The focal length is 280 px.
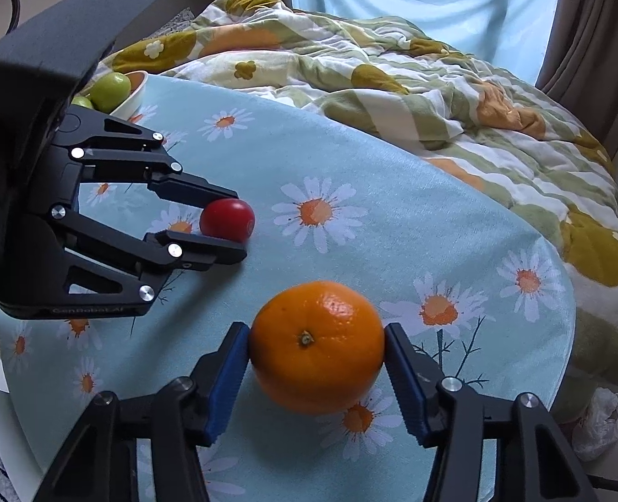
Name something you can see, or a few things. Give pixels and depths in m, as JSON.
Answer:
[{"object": "rumpled quilt", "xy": [405, 61], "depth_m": 0.721}, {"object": "bowl", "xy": [130, 97], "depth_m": 0.253}, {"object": "orange", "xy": [317, 345], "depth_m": 0.099}]

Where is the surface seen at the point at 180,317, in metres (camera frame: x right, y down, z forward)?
(-0.078, 0.040, 0.155)

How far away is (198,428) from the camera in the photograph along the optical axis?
62 mm

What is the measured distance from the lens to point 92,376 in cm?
13.4

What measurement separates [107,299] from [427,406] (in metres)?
0.115

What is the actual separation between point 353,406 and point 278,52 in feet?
2.706

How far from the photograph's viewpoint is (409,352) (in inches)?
3.63

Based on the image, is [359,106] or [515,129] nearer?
[359,106]

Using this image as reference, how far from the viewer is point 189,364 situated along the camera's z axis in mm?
140

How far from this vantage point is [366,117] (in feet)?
1.441

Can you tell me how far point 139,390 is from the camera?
0.131m

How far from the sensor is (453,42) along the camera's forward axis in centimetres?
92.0

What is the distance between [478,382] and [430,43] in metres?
1.094

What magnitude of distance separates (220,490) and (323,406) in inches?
3.24

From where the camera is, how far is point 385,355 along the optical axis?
0.108 m

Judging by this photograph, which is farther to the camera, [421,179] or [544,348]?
[421,179]

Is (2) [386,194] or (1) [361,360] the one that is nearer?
(1) [361,360]

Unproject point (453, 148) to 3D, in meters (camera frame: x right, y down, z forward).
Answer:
(0.289, -0.209, 0.487)
